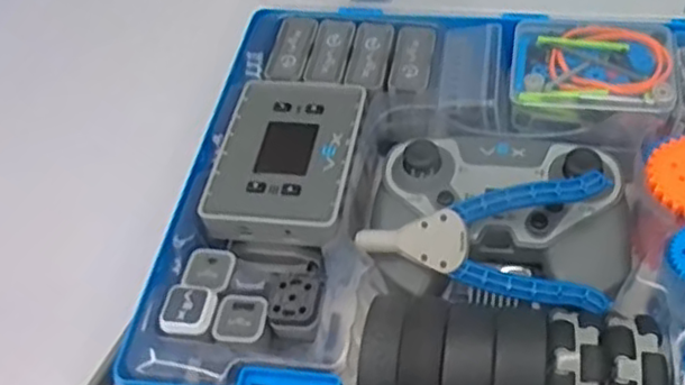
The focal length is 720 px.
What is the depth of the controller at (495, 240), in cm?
39.9
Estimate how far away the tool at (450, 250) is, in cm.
37.4
